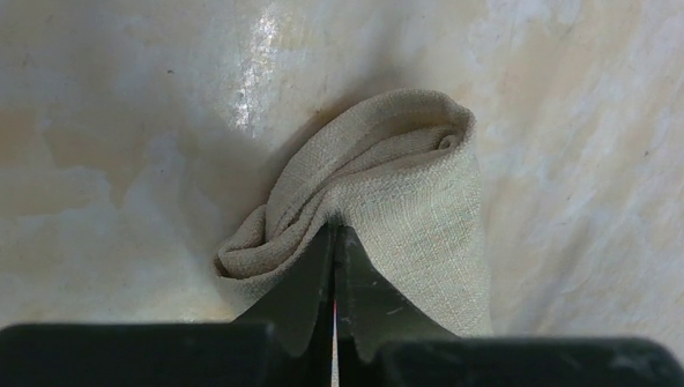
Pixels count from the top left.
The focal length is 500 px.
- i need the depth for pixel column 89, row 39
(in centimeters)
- The camera is 10.0 centimeters from pixel column 89, row 39.
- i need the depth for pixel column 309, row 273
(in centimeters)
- The camera is 10.6 centimeters from pixel column 309, row 273.
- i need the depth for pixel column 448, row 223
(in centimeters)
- The camera is 15.8 centimeters from pixel column 448, row 223.
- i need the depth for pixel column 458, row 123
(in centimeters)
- The camera is 14.1 centimeters from pixel column 458, row 123.
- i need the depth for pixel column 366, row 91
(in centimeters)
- The camera is 14.6 centimeters from pixel column 366, row 91.
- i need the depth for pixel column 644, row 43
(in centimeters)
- The camera is 21.5 centimeters from pixel column 644, row 43.
